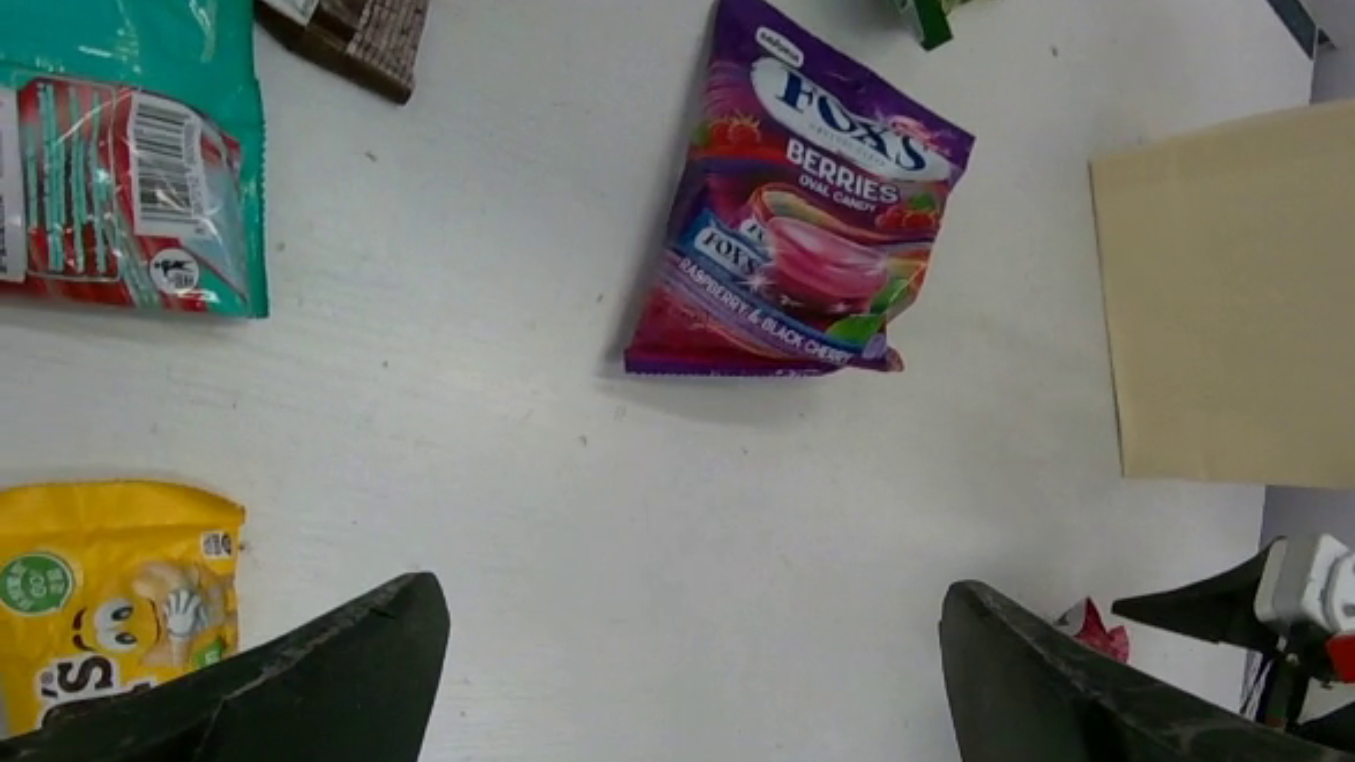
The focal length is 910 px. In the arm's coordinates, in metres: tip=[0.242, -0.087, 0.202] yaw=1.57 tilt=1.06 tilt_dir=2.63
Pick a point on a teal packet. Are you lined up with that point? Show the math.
Teal packet: at (130, 95)
Going straight down, the gripper lands at: (325, 538)
Gap right in the image ≈ -0.057 m
Gap up in the image ≈ 0.119 m
Image right, in the arm's axes = (cos(yaw), sin(yaw)) = (cos(1.57), sin(1.57)) = (0.001, 1.000)
Image up, in the arm's axes = (-sin(yaw), cos(yaw)) = (-1.000, 0.001)
Move = gap right · image right + gap up · image up = -0.057 · (0.001, 1.000) + 0.119 · (-1.000, 0.001) = (-0.119, -0.057) m
Goal = tip + move = (0.242, -0.087) + (-0.119, -0.057) = (0.123, -0.144) m
Length of the move = √((-0.119)² + (-0.057)²) = 0.132 m
Lined up (within 0.02 m)? 0.132 ≥ 0.02, so no
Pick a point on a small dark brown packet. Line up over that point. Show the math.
Small dark brown packet: at (365, 8)
Going straight down, the gripper lands at: (325, 538)
Gap right in the image ≈ 0.006 m
Gap up in the image ≈ 0.165 m
Image right, in the arm's axes = (cos(yaw), sin(yaw)) = (cos(1.57), sin(1.57)) = (0.001, 1.000)
Image up, in the arm's axes = (-sin(yaw), cos(yaw)) = (-1.000, 0.001)
Move = gap right · image right + gap up · image up = 0.006 · (0.001, 1.000) + 0.165 · (-1.000, 0.001) = (-0.165, 0.006) m
Goal = tip + move = (0.242, -0.087) + (-0.165, 0.006) = (0.077, -0.081) m
Length of the move = √((-0.165)² + 0.006²) = 0.165 m
Lined up before the move (within 0.02 m)? 0.165 ≥ 0.02, so no
